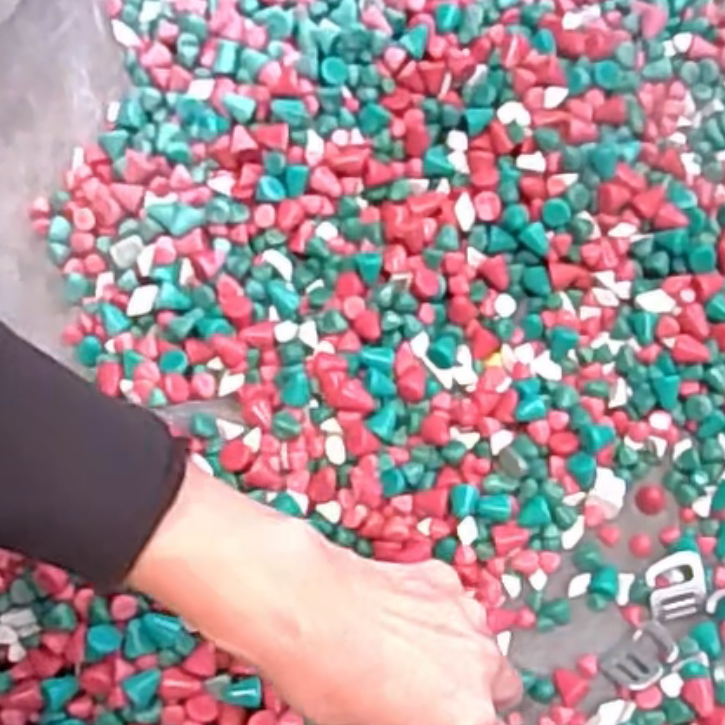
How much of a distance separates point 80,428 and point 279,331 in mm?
186

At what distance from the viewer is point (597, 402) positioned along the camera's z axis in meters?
0.48

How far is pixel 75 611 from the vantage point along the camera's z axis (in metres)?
0.44

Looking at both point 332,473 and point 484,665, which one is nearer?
point 484,665

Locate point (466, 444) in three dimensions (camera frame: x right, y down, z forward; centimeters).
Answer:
(5.0, 3.9, 47.6)

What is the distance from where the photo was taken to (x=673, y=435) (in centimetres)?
47.5

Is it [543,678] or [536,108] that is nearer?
[543,678]

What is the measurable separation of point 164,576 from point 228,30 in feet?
1.06

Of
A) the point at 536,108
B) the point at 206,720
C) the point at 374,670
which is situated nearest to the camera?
the point at 374,670

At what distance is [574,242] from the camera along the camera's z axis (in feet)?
1.63

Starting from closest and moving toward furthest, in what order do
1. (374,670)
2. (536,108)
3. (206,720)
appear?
(374,670) → (206,720) → (536,108)

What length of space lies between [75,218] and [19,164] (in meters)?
0.06

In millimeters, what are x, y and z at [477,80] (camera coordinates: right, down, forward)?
(59, -140, 524)

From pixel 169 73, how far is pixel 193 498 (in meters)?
0.29

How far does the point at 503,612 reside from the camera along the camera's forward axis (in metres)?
0.45

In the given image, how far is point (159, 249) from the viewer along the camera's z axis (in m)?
0.51

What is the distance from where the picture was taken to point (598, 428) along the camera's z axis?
1.520 feet

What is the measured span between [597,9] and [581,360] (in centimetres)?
19.9

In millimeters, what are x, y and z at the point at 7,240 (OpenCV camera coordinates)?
(-176, -59, 541)

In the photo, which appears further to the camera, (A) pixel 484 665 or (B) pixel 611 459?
(B) pixel 611 459

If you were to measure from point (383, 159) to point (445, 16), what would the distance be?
0.08 metres

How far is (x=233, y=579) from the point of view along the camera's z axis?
1.087 ft

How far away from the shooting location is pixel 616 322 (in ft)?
1.62
